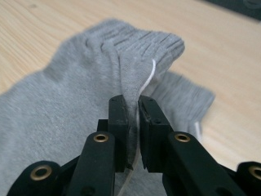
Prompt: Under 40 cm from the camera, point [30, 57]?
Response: yes

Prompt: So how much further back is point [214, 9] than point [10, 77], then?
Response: around 11.9 cm

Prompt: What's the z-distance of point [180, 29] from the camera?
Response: around 28.4 cm

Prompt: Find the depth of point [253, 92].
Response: around 22.3 cm

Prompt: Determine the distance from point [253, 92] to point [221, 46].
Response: around 8.4 cm

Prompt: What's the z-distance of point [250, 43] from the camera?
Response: around 27.7 cm

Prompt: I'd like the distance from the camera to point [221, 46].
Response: around 26.9 cm

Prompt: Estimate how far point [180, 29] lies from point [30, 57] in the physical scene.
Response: around 22.6 cm

